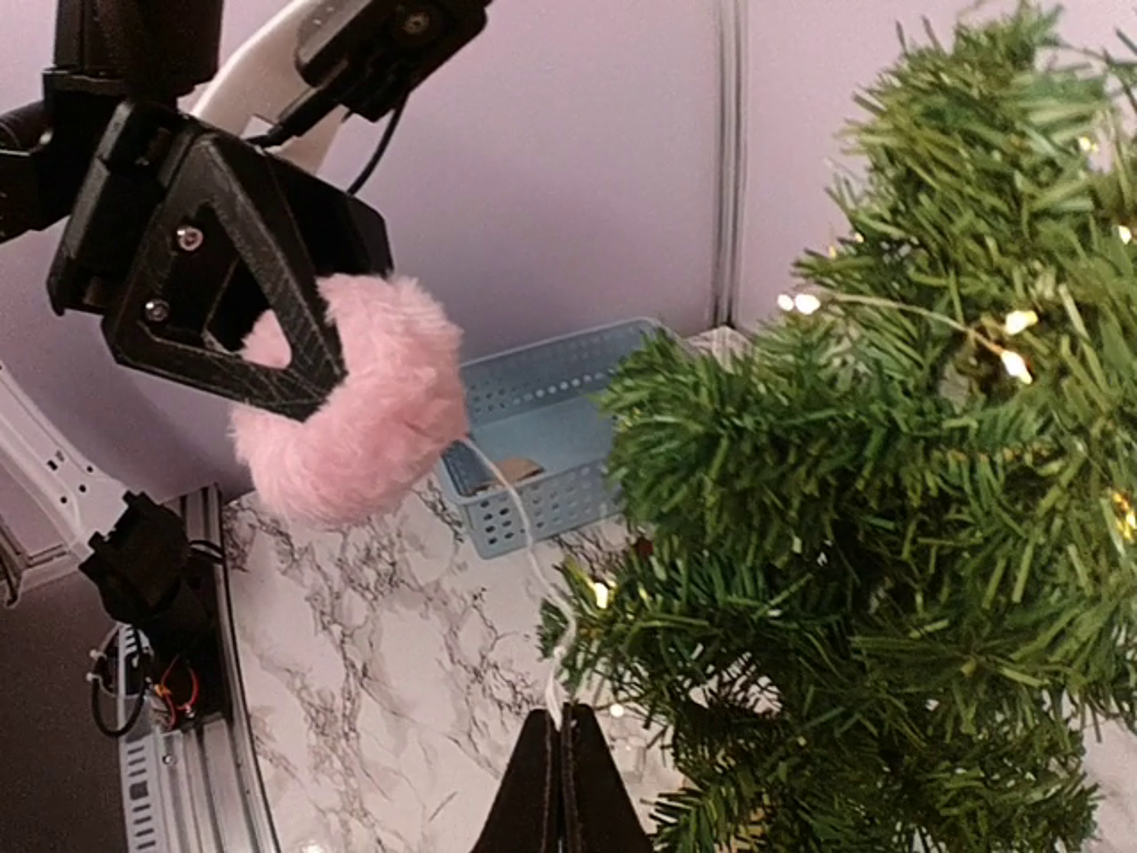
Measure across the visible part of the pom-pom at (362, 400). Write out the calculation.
True size ~ 6.1 cm
Opposite edges: (282, 520), (432, 297)
Apparent size = sqrt((432 - 282)**2 + (520 - 297)**2) = 269 px
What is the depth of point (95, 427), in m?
0.55
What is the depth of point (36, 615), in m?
0.48
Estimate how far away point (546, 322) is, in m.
0.76
